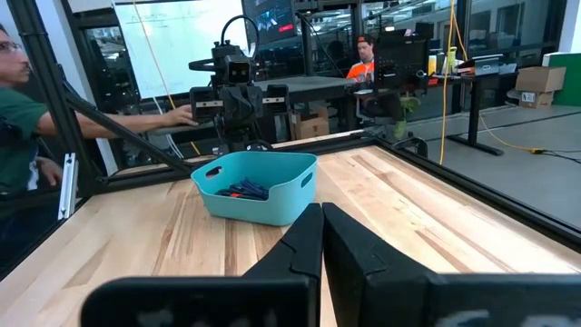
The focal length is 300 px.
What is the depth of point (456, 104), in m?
3.906
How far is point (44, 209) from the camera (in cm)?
67.7
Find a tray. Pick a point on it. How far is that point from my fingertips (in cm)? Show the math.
Where the fingertips would meet: pixel (325, 213), depth ≈ 10.9 cm
Tray: pixel (271, 207), depth ≈ 44.7 cm
Ahead = object depth - fingertip depth = 44.7 - 10.9 = 33.8 cm
Right of the fingertips ≈ -4.8 cm
Down from the fingertips ≈ 4.9 cm
Straight-line distance = √(ahead² + right² + down²) = √(33.8² + (-4.8)² + 4.9²) = 34.5 cm
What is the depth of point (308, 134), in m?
3.479
